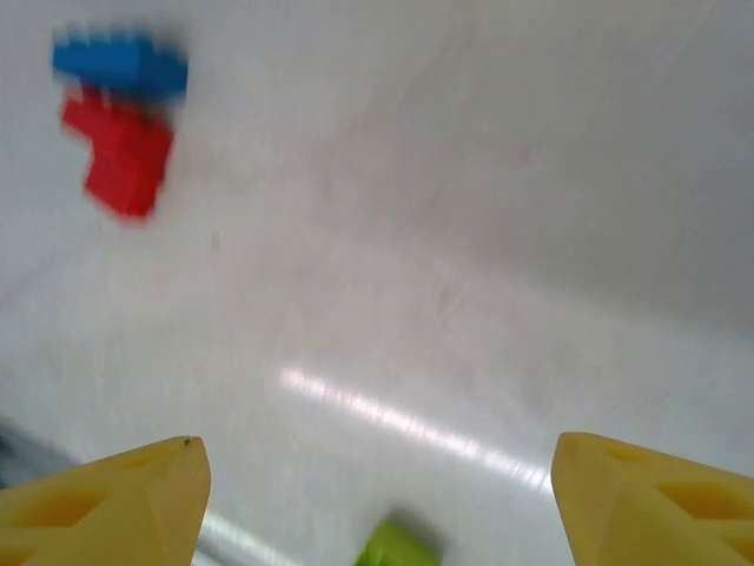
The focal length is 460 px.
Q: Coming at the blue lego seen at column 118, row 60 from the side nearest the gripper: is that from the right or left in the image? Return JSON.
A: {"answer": "right"}
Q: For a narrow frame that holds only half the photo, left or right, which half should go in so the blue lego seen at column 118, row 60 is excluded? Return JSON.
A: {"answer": "right"}
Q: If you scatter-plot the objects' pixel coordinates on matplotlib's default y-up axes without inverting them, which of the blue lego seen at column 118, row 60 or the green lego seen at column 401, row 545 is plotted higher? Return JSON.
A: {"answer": "the green lego"}
